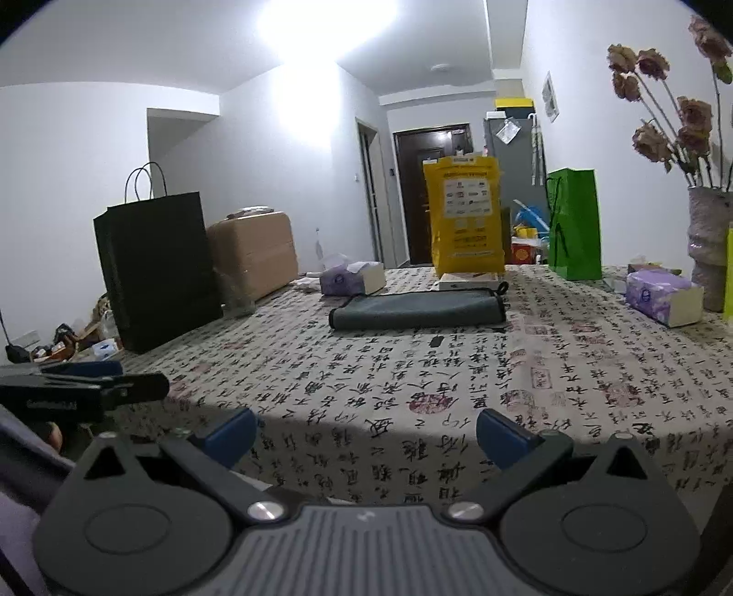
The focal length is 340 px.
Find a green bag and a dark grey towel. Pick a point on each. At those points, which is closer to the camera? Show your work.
Green bag: pixel (571, 189), depth ≈ 63.5 cm
Dark grey towel: pixel (456, 307), depth ≈ 53.2 cm
Comparison: 53.2 < 63.5
Closer: dark grey towel
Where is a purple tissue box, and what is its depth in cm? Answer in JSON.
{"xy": [660, 295], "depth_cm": 39.6}
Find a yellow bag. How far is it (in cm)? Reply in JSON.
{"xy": [462, 184], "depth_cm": 73.1}
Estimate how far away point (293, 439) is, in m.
0.35
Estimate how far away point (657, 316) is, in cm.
40.9
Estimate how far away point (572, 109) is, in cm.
141.4
